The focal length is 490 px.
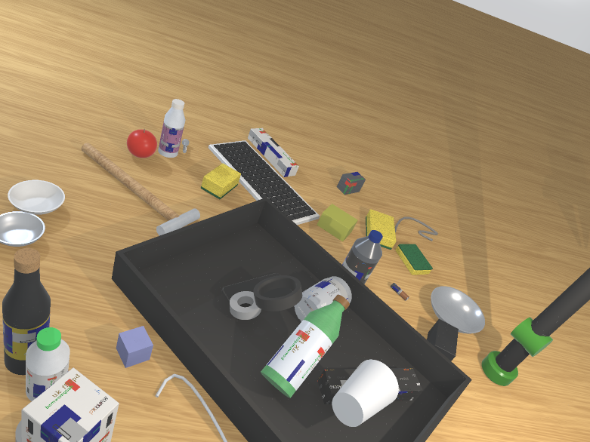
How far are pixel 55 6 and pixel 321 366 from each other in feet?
5.324

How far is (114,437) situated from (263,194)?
27.86 inches

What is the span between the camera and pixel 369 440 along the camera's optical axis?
0.862 meters

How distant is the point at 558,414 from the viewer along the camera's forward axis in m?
1.068

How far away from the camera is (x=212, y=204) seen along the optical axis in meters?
1.221

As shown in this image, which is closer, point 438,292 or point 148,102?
point 438,292

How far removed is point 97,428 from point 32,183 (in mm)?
658

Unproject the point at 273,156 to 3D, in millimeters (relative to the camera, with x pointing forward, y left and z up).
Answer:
(1440, 64, 189)

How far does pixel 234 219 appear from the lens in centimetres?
112.6

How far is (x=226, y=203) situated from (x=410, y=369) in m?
0.592

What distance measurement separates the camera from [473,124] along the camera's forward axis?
232.4 cm

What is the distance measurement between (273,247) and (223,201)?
0.190 m

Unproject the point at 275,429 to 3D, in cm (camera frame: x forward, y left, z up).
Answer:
(74.2, 3.0, -31.5)

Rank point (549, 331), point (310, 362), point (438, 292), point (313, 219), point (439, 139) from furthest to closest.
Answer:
1. point (439, 139)
2. point (313, 219)
3. point (438, 292)
4. point (549, 331)
5. point (310, 362)

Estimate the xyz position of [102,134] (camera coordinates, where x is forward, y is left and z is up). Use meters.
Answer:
(1.286, 0.503, 0.226)

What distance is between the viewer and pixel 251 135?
1500mm

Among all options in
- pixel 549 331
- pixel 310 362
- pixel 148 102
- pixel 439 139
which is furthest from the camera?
pixel 439 139

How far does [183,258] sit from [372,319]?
0.427m

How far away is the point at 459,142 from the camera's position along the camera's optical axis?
208.3 centimetres

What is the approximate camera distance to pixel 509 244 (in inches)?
61.67

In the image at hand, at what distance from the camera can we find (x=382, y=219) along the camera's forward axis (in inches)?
53.69

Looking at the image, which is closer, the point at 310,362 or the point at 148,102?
the point at 310,362
